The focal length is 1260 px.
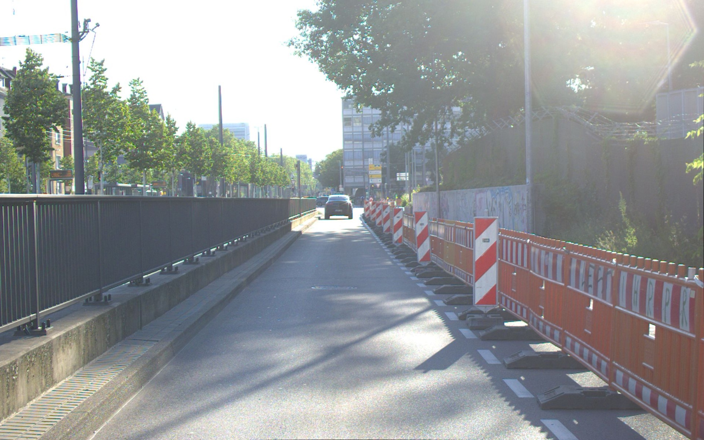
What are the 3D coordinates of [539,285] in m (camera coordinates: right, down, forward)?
(2.05, 0.75, 13.60)

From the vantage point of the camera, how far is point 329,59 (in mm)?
66012

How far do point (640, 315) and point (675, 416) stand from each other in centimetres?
118

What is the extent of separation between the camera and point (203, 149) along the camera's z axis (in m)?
77.4

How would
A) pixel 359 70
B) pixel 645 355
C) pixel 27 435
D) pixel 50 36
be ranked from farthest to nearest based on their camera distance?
pixel 359 70, pixel 50 36, pixel 645 355, pixel 27 435

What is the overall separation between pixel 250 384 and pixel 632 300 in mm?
3315

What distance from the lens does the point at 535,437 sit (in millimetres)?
8090

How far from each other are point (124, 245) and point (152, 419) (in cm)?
405

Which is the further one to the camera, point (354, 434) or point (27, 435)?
point (354, 434)

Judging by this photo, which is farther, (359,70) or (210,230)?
(359,70)

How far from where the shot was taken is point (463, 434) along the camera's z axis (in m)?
8.26

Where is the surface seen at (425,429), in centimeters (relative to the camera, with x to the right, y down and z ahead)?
(51, 143, 842)

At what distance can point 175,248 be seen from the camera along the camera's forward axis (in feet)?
53.1

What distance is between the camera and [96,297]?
11.1 meters

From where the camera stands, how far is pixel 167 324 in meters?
13.8

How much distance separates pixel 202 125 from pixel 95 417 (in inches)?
2765

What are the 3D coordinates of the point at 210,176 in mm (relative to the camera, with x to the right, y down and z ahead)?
(-8618, -2405, 77841)

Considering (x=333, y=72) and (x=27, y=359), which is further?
(x=333, y=72)

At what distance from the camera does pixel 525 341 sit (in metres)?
13.4

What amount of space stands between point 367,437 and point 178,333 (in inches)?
200

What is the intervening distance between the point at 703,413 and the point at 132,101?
4244cm

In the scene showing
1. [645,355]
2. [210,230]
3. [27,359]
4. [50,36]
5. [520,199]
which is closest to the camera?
[27,359]

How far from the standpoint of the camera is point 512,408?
30.7ft
